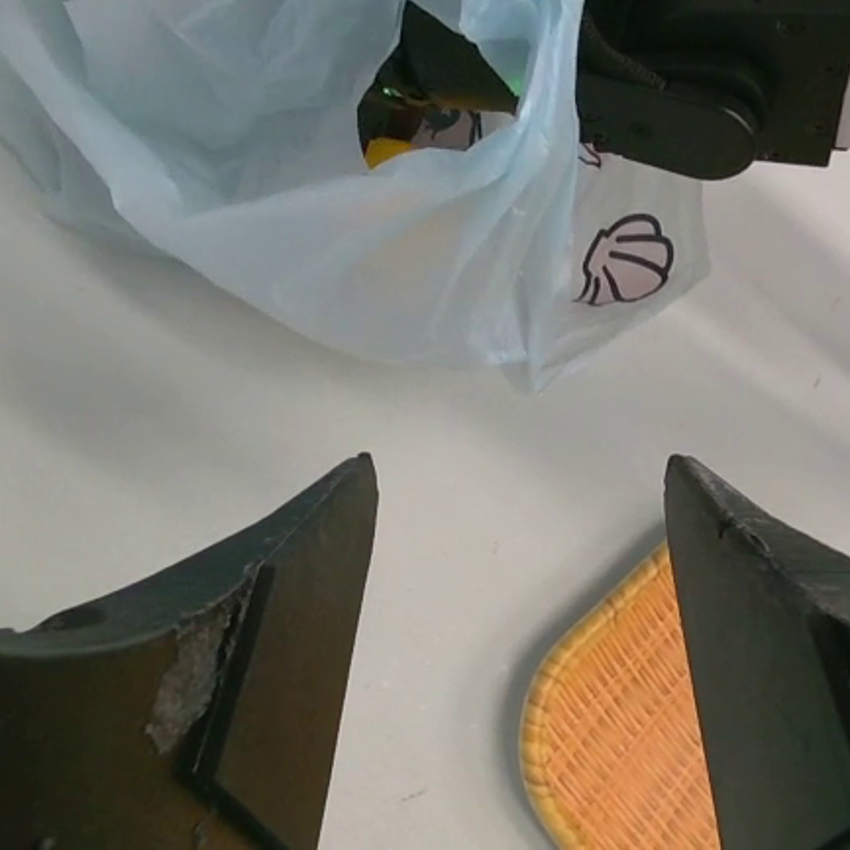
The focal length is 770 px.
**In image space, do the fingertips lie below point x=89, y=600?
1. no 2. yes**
1.

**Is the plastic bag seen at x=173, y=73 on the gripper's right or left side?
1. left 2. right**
1.

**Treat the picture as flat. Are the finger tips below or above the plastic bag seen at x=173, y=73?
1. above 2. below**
2.

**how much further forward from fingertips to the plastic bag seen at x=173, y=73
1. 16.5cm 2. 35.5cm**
1.

